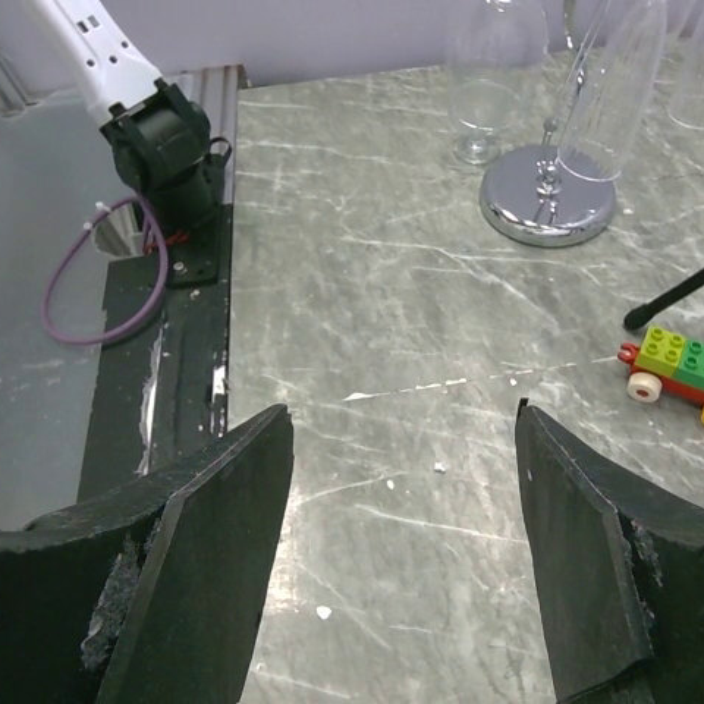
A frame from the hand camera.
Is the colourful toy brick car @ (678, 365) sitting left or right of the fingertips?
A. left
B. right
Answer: B
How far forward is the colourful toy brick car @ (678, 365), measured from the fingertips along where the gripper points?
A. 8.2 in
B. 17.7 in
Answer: A
